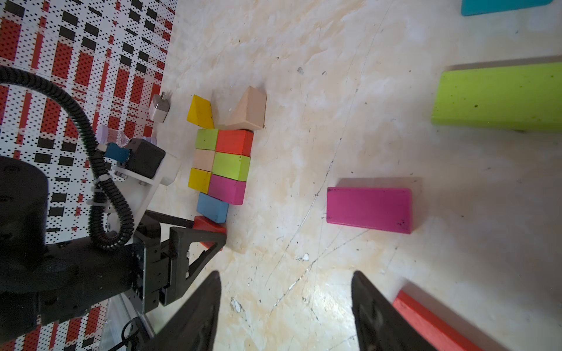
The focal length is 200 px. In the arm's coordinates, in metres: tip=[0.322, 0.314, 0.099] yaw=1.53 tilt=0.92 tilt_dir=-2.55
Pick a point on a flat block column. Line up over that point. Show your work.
Flat block column: pixel (231, 167)
Going straight down, the gripper lands at: (349, 259)
Gap right in the picture ≈ -0.141 m
Gap up in the picture ≈ 0.092 m
Picture right, in the arm's axes = (cos(yaw), sin(yaw)) = (cos(1.53), sin(1.53)) = (0.041, 0.999)
Picture up, in the arm's axes = (-sin(yaw), cos(yaw)) = (-0.999, 0.041)
Move = gap right × picture right + gap up × picture up = -0.141 × (0.041, 0.999) + 0.092 × (-0.999, 0.041) = (-0.098, -0.137) m
Target = tip + move = (0.322, 0.314) + (-0.098, -0.137) = (0.224, 0.177) m
Length of the move = √((-0.098)² + (-0.137)²) = 0.168 m
Already lined up (within 0.02 m)? 0.168 ≥ 0.02, so no
